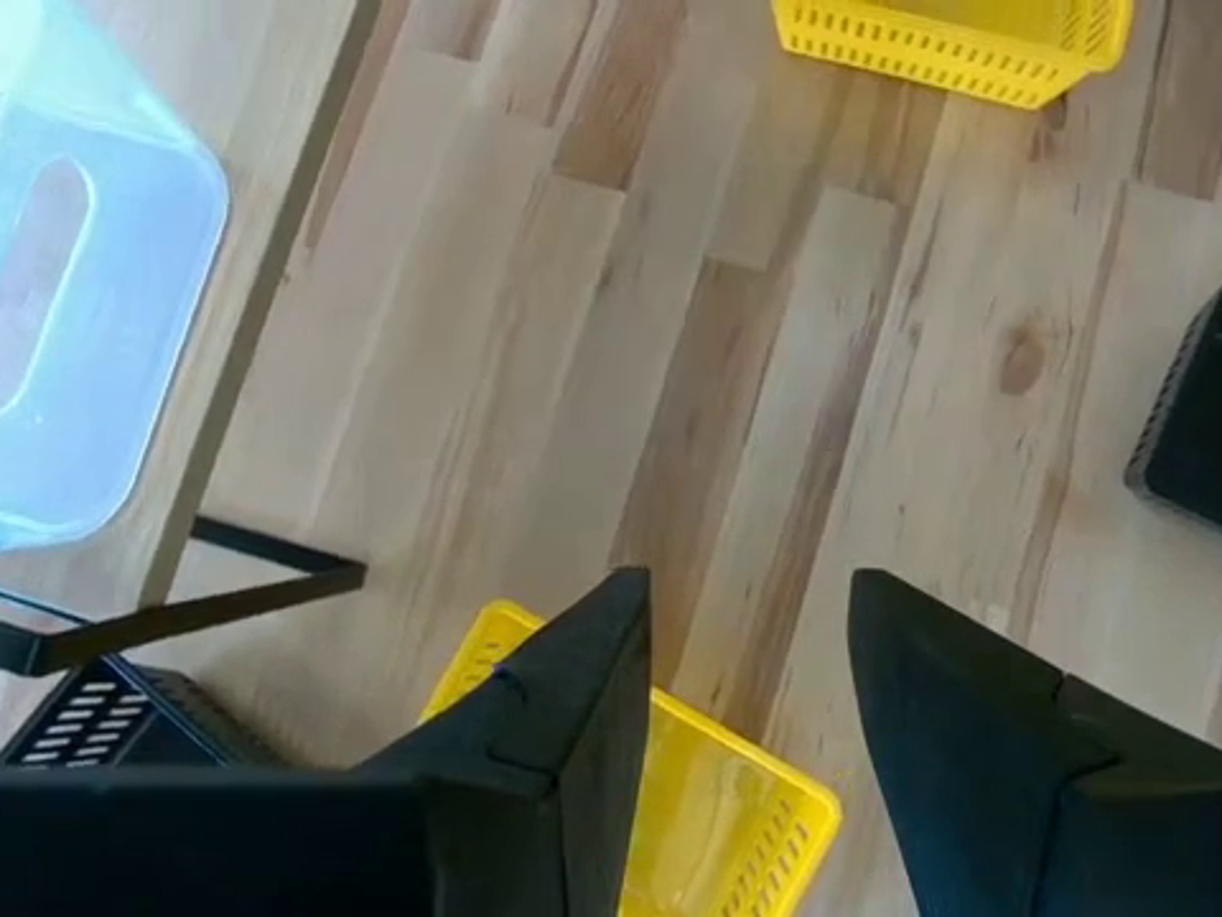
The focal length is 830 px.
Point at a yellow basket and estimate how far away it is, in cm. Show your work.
Location: (994, 49)
Opposite edges: (803, 54), (1121, 54)
Size in pixels = 1121 - 803 = 318 px
True size: about 13.9 cm
Depth = focal length * true size / size in pixels = 830 * 13.9 / 318 = 36.3 cm
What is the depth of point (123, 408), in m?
0.222
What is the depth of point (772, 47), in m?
0.399
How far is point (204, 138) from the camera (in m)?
0.243
